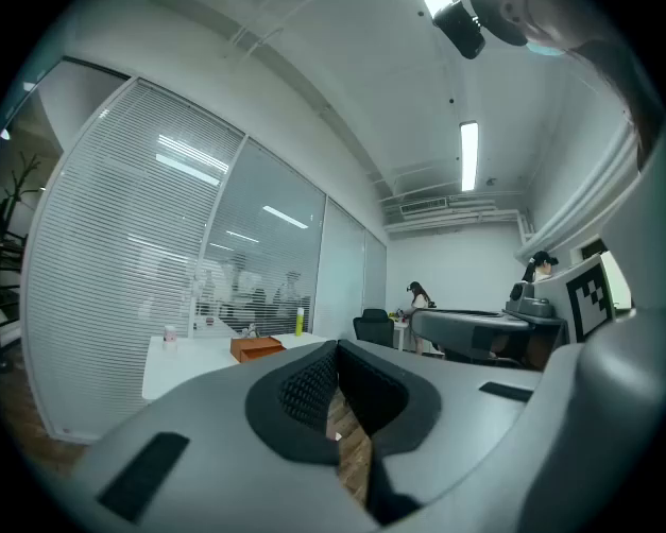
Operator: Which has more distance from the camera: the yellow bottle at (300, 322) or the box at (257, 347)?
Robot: the yellow bottle
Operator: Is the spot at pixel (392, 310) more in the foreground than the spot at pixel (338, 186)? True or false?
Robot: false
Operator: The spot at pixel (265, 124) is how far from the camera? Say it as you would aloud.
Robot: one hundred fifteen centimetres
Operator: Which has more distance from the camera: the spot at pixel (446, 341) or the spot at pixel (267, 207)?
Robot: the spot at pixel (267, 207)
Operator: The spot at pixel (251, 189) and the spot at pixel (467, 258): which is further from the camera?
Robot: the spot at pixel (467, 258)
